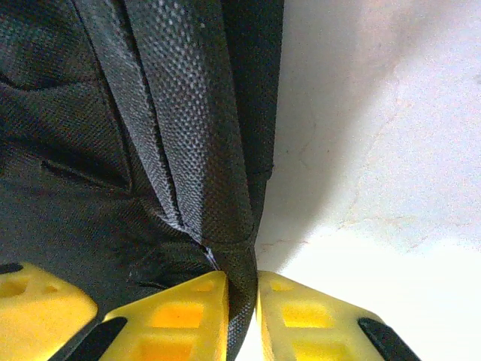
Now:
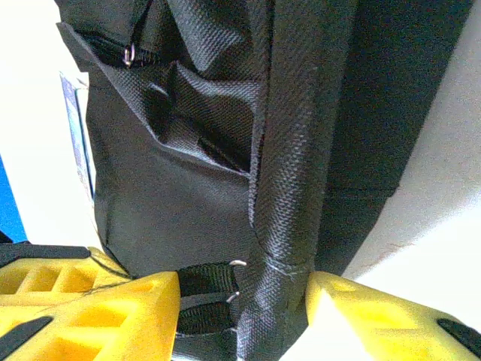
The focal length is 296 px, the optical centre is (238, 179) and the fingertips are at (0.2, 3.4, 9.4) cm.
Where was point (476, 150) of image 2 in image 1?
[310, 139]
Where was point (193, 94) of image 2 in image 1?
[20, 110]
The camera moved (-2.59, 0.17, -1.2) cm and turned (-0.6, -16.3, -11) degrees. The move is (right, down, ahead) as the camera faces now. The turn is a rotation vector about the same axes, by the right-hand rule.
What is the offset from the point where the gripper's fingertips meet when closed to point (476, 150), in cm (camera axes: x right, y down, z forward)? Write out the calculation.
Same point in image 1: (310, 139)
Lens distortion: small
Without the rotation = (310, 139) rotated by (0.6, 16.3, 11) degrees = (416, 156)
Disparity in x = 416 − 476 = -60 px
Pixels from centre = 416 − 238 = 178 px
Depth = (focal length × move right − pixels from centre × move ahead) ÷ disparity = (296 × (-2.59) − 178 × (-1.2)) ÷ (-60) = (-766.64 − (-213.6)) ÷ (-60) = -553.04 ÷ (-60) = 9.2 cm
Right of the camera = (x − centre x) × depth ÷ focal length = (476 − 238) × 9.2 ÷ 296 = 7.4 cm
Down from the camera = (y − centre y) × depth ÷ focal length = (150 − 179) × 9.2 ÷ 296 = -0.9 cm
From the fingertips = (right, down, depth) − fingertips = (7.4, -0.9, 9.2) − (0.2, 3.4, 9.4) = (7.2, -4.3, -0.2) cm
If I closed now, would that point be between the fingertips? no
